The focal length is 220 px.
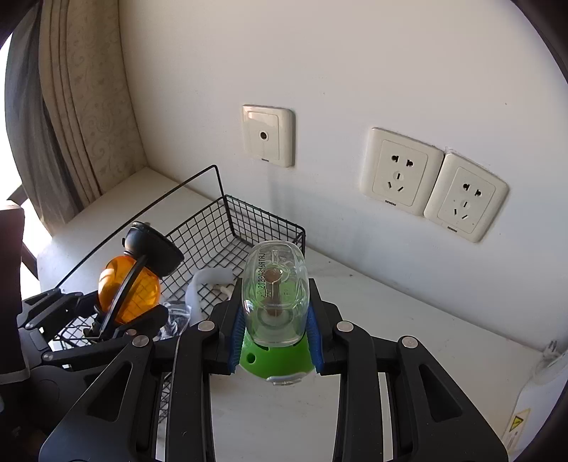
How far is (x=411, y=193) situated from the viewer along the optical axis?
0.674ft

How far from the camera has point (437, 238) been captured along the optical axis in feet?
0.709

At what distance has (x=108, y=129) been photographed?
45.0 centimetres

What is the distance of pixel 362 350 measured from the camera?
0.062m

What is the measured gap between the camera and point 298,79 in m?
0.209

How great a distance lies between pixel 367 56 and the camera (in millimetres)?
149

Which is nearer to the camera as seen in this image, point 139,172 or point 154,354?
point 154,354

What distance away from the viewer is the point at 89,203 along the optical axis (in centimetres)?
51.7

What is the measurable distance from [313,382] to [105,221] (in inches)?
22.59

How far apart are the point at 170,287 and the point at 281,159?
0.265 m

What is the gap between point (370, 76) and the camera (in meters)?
0.162

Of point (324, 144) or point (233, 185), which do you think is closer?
point (324, 144)

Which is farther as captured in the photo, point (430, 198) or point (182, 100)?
point (182, 100)

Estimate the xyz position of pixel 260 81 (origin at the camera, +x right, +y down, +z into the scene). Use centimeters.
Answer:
(-1.7, -19.4, 23.8)

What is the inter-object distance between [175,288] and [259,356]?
261 millimetres

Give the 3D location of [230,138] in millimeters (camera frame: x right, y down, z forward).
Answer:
(-72, -154, 336)

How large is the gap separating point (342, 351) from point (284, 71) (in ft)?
0.899

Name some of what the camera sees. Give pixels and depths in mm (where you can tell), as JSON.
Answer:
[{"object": "yellow warning label", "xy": [525, 412]}, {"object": "clear plastic bottle", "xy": [275, 302]}, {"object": "white counter", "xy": [408, 320], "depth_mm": 256}]
